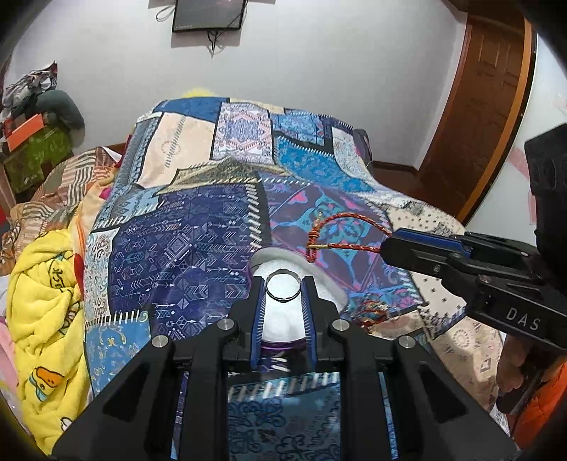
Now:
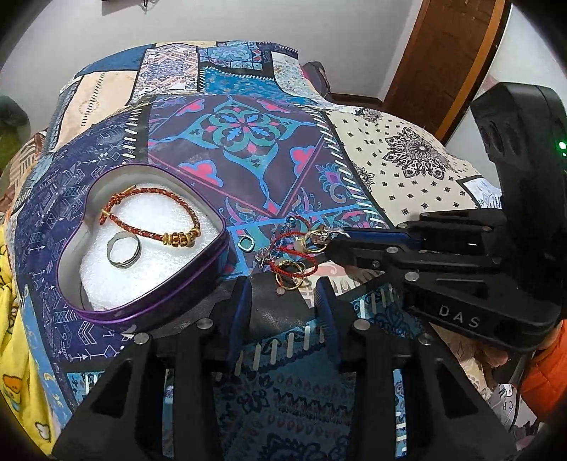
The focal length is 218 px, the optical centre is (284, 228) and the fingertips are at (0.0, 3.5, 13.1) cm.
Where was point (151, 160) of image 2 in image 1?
[275, 239]
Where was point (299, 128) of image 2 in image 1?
[371, 227]
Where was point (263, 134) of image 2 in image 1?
[351, 232]
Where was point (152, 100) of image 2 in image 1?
[257, 177]
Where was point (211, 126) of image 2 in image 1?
[316, 220]
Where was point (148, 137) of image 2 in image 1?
[269, 218]
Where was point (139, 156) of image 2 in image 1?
[264, 232]
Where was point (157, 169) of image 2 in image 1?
[288, 251]
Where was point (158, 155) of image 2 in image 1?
[281, 236]
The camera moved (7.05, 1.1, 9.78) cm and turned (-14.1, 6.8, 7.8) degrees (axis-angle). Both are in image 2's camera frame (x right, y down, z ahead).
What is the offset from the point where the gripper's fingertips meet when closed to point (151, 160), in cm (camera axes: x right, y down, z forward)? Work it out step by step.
Same point in image 1: (275, 239)
Lens distortion: too large to triangulate
Depth by eye ≈ 15.6 cm
Right of the camera ≈ -11.4 cm
Down from the camera ≈ -5.8 cm
From the fingertips = (right, down, depth) − fingertips = (-11.4, -5.8, 15.6) − (0.0, 3.5, 13.1) = (-11.4, -9.3, 2.5) cm
Would the fingertips close on that exact spot? no
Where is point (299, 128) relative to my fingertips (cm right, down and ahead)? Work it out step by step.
Same point in image 1: (371, 227)
Lens distortion: too large to triangulate
Depth by eye ≈ 20.8 cm
Right of the camera ≈ 1.5 cm
Down from the camera ≈ -10.4 cm
From the fingertips = (right, down, depth) − fingertips = (1.5, -10.4, 20.8) − (0.0, 3.5, 13.1) = (1.5, -13.9, 7.7) cm
Would the fingertips close on that exact spot? no
